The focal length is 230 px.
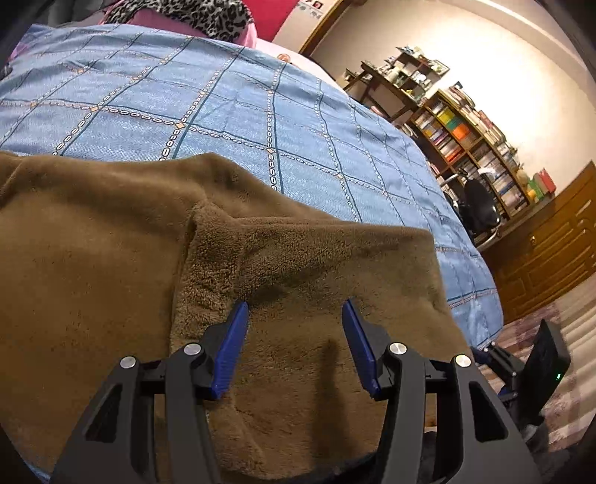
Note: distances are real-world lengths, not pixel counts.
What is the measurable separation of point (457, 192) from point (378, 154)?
6.067 ft

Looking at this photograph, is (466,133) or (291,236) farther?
(466,133)

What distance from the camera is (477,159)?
1.631 meters

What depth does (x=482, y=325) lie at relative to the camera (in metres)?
0.392

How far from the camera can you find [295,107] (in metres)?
0.461

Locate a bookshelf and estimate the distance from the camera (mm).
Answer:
(469, 145), 1679 mm

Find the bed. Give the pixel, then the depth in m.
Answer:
(231, 123), 0.300 m

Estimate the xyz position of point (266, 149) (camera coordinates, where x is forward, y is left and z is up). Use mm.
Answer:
(308, 40, 139)

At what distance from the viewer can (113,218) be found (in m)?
0.120

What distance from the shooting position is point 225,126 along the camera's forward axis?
0.944ft

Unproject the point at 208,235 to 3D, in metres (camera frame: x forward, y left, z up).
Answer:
(0.113, 0.045, 0.005)

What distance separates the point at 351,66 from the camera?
317.2 cm

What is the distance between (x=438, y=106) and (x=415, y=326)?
2968 mm

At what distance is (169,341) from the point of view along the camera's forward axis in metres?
0.112

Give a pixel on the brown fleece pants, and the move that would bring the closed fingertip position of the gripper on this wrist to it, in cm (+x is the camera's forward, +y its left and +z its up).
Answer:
(111, 268), offset (-2.1, 11.5, 2.1)

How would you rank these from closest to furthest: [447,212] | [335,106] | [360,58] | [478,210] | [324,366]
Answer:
[324,366] → [335,106] → [447,212] → [478,210] → [360,58]

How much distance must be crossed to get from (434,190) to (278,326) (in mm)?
785

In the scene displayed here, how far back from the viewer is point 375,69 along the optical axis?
2.479 meters

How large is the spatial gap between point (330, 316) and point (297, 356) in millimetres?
35

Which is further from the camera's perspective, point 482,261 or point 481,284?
point 482,261
